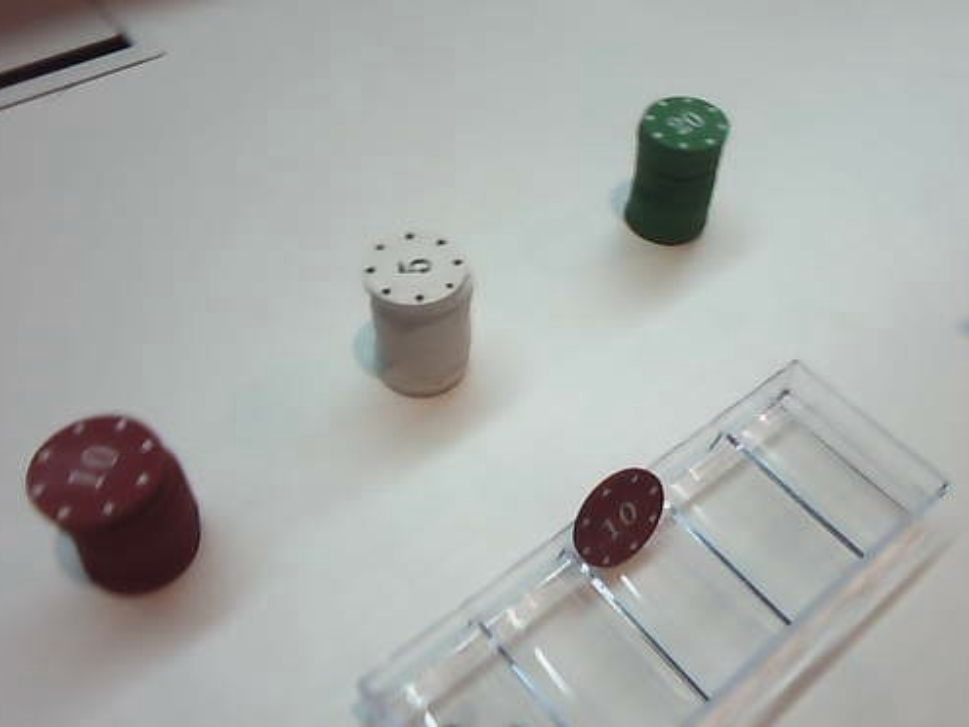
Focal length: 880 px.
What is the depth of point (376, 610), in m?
0.31
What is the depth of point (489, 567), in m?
0.32
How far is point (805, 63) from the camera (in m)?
0.52
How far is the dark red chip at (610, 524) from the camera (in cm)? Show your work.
True size: about 3.8 cm
Opposite edges: (579, 556), (657, 479)
Apparent size = sqrt((657 - 579)^2 + (556 - 479)^2) = 110 px
Distance = focal length * true size / apparent size = 880 * 3.8 / 110 = 30.4 cm
